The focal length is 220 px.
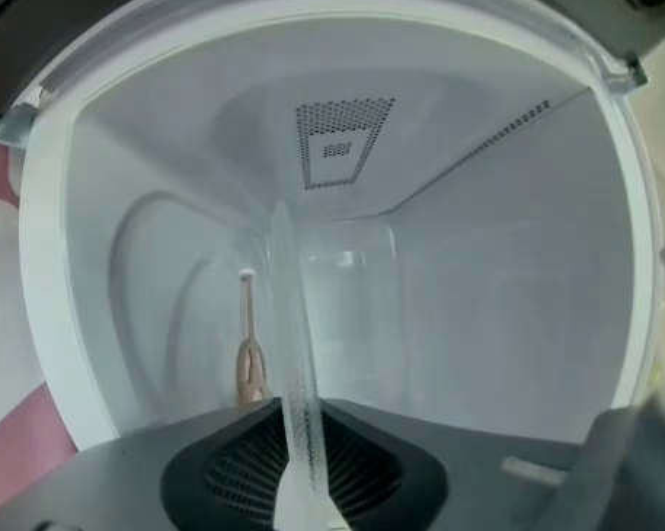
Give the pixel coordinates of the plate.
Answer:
(287, 348)

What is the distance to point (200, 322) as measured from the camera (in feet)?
0.345

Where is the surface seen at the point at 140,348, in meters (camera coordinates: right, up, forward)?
(-0.066, -0.027, 0.055)

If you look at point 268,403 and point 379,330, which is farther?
point 379,330

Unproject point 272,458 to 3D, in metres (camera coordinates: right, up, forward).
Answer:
(-0.026, -0.092, 0.078)

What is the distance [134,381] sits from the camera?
48mm

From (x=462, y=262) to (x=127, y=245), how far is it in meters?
0.214

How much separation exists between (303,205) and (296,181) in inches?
2.16

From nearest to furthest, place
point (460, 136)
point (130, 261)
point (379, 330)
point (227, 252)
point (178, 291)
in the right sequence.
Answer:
point (130, 261) < point (178, 291) < point (460, 136) < point (227, 252) < point (379, 330)

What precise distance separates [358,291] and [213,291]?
0.689 ft

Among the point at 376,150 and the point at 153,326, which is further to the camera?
the point at 376,150

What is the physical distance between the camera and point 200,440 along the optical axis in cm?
5.4

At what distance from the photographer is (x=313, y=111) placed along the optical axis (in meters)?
0.110

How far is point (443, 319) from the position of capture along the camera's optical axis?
0.703 feet

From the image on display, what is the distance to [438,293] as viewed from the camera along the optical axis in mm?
219

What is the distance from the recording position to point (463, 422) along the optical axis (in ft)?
0.562

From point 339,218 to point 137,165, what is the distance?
0.242 m

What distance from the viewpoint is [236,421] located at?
0.233 ft
